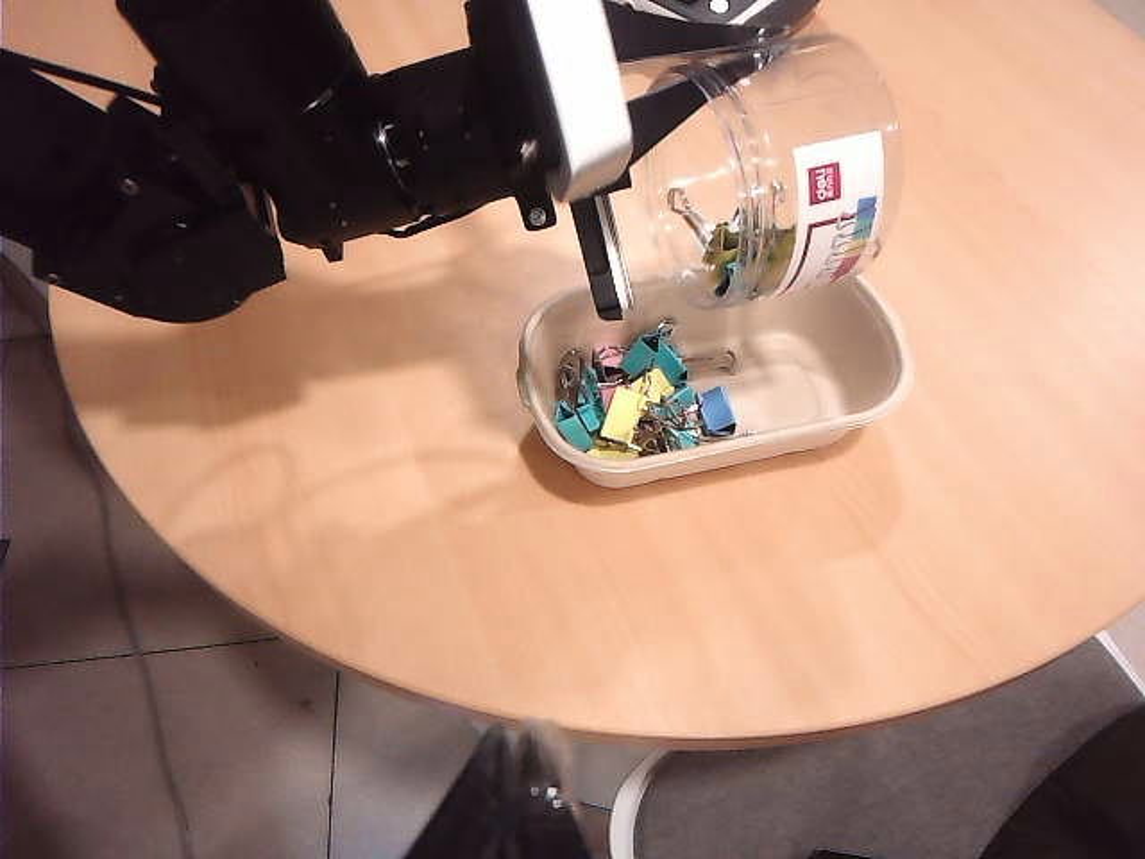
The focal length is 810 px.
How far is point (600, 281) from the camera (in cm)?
34.3
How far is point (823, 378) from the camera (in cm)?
44.9
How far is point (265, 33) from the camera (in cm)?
27.1
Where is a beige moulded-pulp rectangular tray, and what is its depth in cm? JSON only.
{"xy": [820, 353], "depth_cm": 45.4}
